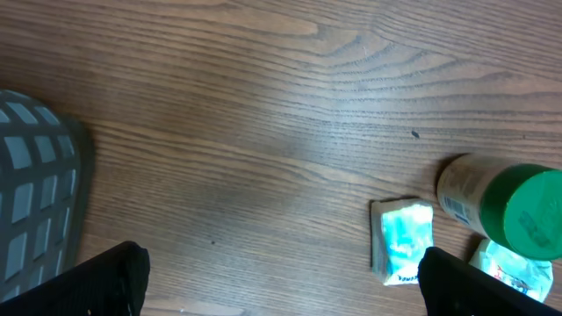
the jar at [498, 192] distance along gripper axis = 9.9 cm
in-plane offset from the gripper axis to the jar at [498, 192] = 15.4 cm to the right, 3.8 cm down
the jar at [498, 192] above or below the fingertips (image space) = above
